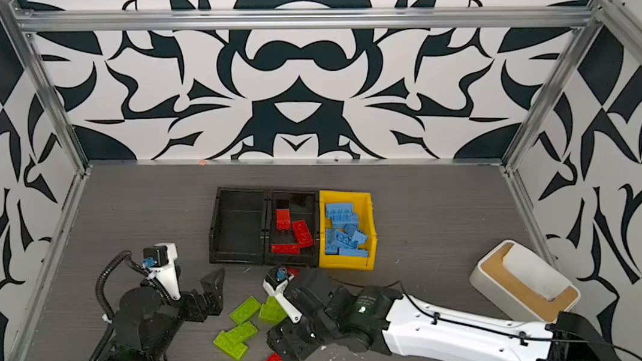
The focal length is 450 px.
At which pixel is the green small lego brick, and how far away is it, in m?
(247, 308), 0.959 m
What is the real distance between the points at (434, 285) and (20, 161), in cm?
96.0
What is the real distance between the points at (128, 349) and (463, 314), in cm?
44.8
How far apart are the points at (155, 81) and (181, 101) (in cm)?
7.8
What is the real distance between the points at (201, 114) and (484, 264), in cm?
75.6
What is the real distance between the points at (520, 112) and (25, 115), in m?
1.213
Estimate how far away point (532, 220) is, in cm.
118.9
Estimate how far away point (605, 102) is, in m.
0.938
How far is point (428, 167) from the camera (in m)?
1.270
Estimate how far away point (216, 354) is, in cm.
90.2
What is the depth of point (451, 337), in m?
0.519
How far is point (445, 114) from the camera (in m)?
1.186
